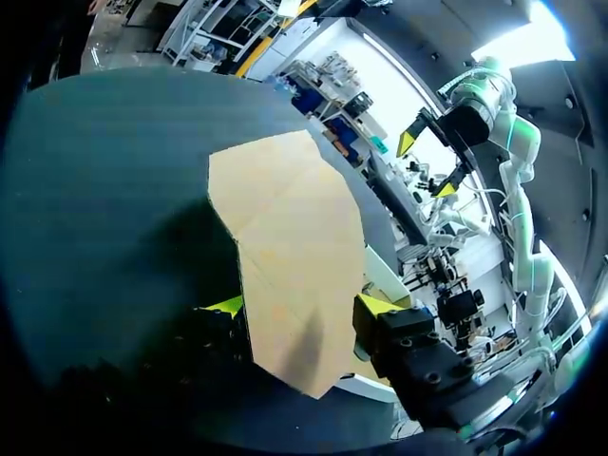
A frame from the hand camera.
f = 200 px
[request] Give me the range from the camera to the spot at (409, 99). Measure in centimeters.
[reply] 351.5 cm
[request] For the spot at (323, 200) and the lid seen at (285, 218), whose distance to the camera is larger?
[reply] the spot at (323, 200)
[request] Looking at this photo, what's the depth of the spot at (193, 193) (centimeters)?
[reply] 16.8 cm
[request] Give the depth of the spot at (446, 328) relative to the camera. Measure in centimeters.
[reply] 241.8 cm
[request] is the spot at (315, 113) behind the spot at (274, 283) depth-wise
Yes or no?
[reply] yes
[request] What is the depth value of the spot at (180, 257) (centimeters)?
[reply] 12.9 cm
